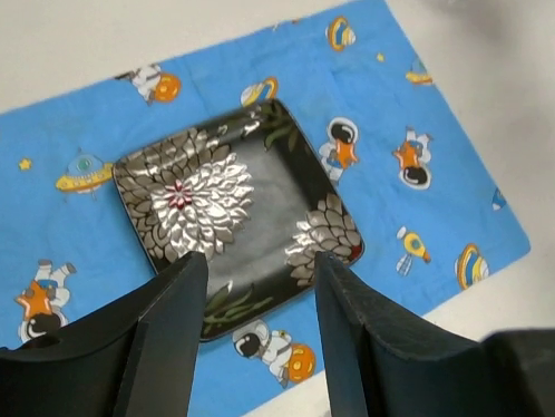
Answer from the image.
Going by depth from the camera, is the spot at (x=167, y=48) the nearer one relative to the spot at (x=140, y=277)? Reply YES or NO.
NO
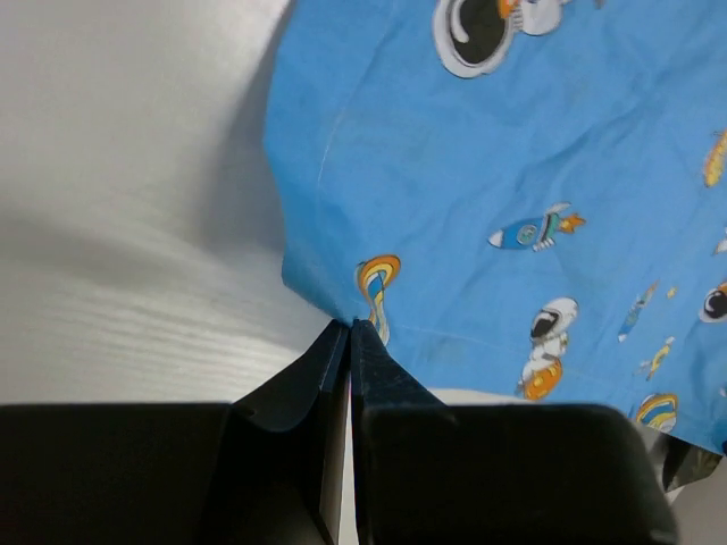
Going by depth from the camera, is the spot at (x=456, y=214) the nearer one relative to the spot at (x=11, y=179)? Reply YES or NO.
NO
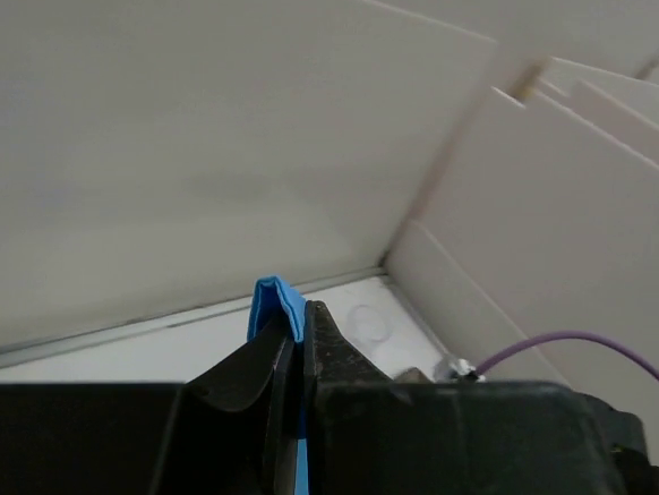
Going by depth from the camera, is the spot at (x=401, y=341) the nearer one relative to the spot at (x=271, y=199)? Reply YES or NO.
NO
